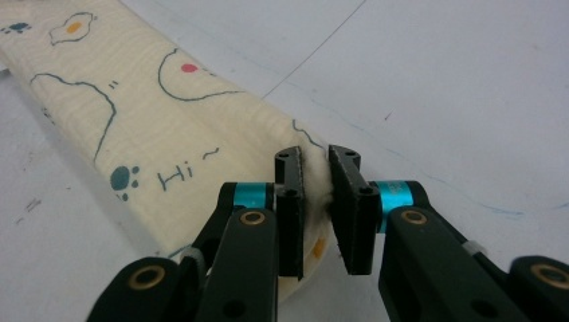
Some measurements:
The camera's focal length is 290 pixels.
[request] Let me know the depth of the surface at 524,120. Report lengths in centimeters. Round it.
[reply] Close to 12 centimeters.
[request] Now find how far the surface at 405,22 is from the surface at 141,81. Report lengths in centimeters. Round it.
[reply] The distance is about 14 centimeters.
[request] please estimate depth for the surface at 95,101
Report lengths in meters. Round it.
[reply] Somewhere near 0.14 meters.
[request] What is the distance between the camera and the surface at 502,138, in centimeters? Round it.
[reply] It's 12 centimeters away.
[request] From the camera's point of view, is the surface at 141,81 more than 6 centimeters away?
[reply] Yes.
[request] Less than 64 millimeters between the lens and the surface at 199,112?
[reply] No.
